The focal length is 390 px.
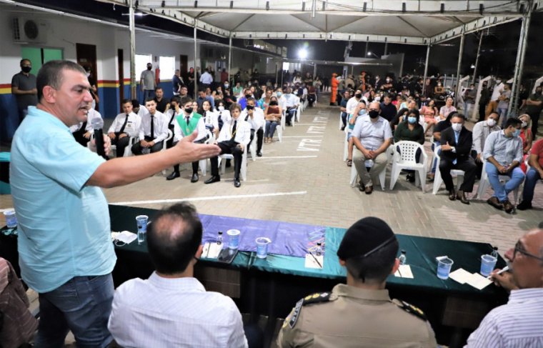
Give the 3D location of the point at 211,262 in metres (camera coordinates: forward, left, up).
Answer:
(2.68, 0.41, -0.60)

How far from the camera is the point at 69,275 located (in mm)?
1787

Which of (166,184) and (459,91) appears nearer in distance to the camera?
(166,184)

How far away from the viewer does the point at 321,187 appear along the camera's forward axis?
659cm

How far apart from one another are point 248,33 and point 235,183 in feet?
27.1

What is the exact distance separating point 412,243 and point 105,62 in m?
11.8

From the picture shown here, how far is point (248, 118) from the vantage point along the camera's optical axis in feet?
25.9

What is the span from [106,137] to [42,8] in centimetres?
569

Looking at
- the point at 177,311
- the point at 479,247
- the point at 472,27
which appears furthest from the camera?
the point at 472,27

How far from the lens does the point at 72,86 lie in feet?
5.57

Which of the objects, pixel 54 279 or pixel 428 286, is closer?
pixel 54 279

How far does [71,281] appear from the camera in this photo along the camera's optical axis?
1.81 meters

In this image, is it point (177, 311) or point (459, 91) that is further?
point (459, 91)

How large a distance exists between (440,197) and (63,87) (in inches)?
232

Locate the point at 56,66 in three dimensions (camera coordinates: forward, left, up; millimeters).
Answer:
(1680, 915, 457)

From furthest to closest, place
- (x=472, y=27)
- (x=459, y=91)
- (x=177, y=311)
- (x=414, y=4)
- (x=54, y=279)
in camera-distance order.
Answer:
(x=459, y=91) > (x=472, y=27) > (x=414, y=4) > (x=54, y=279) > (x=177, y=311)

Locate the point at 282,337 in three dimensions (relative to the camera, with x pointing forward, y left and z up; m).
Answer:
(1.60, -0.04, -0.66)

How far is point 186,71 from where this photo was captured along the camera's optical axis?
1897 centimetres

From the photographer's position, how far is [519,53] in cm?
743

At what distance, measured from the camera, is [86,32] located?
11148mm

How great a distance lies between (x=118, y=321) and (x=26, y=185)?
28.1 inches

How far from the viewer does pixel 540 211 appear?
5820 mm

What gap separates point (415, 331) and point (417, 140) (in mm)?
5986
